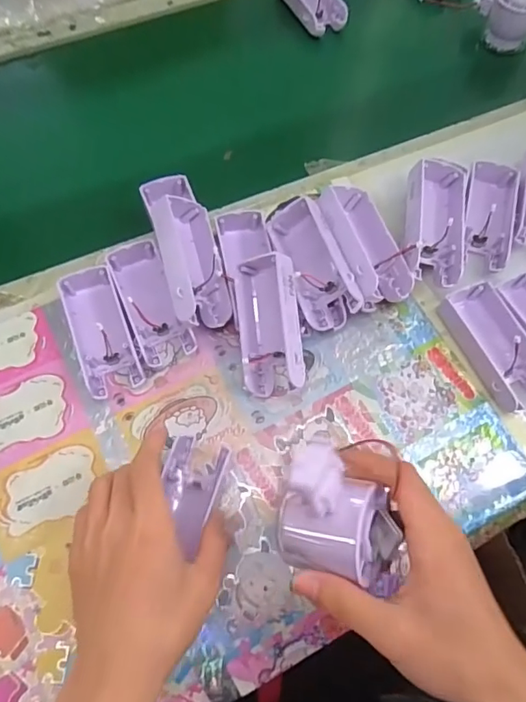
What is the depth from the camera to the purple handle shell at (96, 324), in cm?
41.9
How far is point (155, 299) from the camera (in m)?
0.419
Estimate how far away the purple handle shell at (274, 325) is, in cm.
40.6
